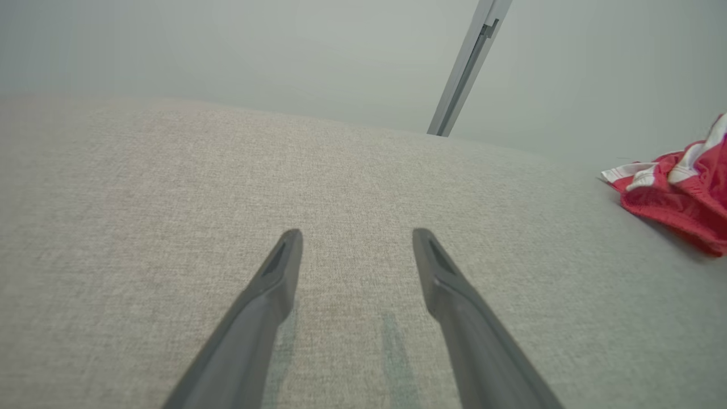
Of point (100, 318) and point (208, 150), which lies nearer to the camera?

That would be point (100, 318).

How much distance separates the camera from point (161, 385)? No need to be exact.

Approximately 4 inches.

Between point (563, 372) and point (240, 249), how far is it? No need to be exact.

Looks like 7 inches.

